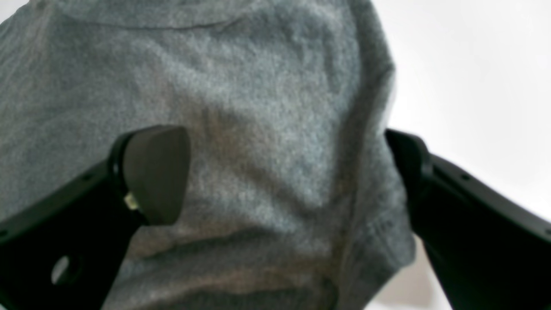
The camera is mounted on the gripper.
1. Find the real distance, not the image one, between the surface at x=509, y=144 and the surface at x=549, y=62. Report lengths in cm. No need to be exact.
4 cm
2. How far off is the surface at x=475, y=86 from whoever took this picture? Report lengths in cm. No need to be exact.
12 cm
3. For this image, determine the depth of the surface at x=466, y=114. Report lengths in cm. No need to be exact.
12 cm
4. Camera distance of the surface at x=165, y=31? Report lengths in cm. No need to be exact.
11 cm
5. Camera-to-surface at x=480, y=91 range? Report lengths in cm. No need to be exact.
12 cm
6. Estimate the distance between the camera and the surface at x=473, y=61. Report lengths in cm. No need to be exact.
12 cm
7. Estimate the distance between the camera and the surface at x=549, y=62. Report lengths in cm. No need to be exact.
11 cm
